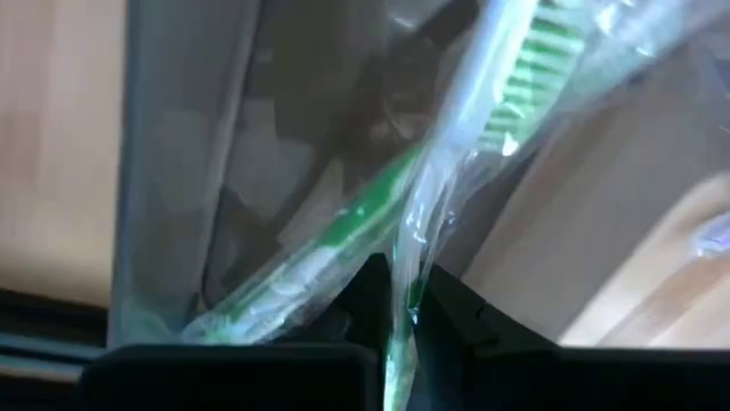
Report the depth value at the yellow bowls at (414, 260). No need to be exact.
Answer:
yellow bowls not found
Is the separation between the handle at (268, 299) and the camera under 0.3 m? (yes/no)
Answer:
yes
